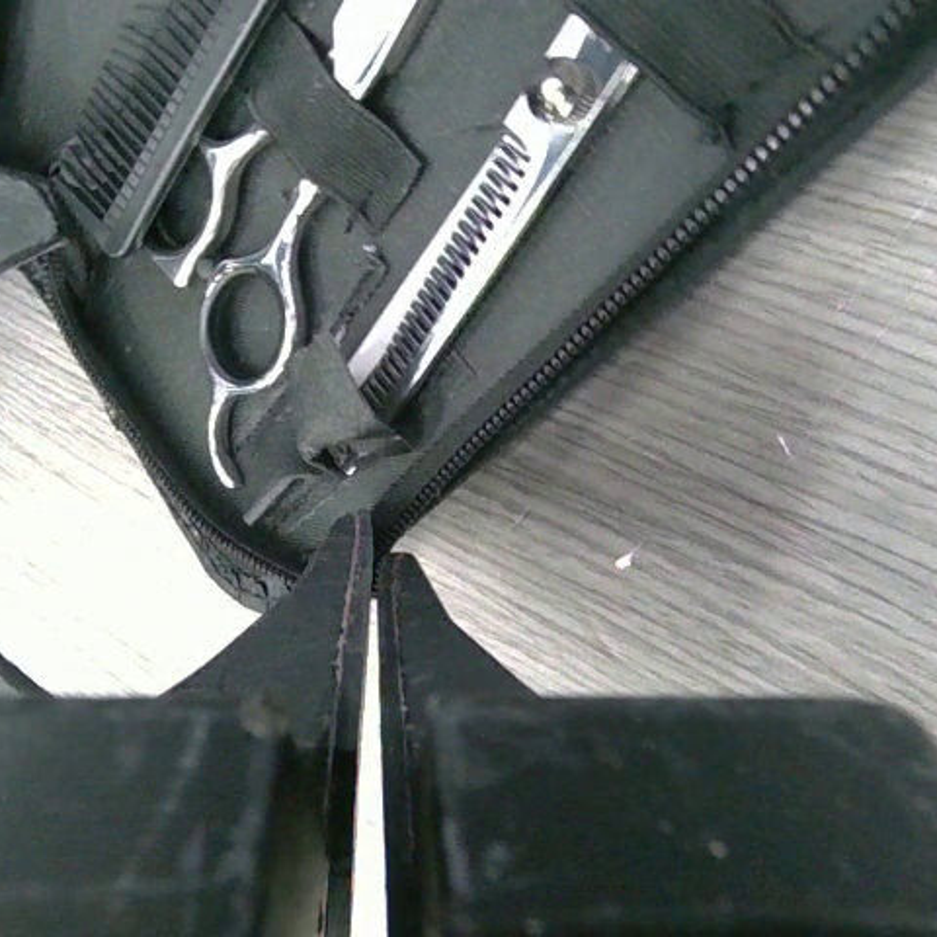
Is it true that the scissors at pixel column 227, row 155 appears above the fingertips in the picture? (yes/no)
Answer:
Yes.
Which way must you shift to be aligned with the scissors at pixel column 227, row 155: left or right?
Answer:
Should be left.
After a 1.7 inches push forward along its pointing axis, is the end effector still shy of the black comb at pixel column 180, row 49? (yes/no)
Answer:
yes
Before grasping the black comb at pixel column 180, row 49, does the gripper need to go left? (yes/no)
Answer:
yes
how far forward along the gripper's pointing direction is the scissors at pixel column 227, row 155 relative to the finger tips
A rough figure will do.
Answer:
Estimated 7 centimetres.
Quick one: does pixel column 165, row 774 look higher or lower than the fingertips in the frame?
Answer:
In the frame, pixel column 165, row 774 appears lower than the fingertips.
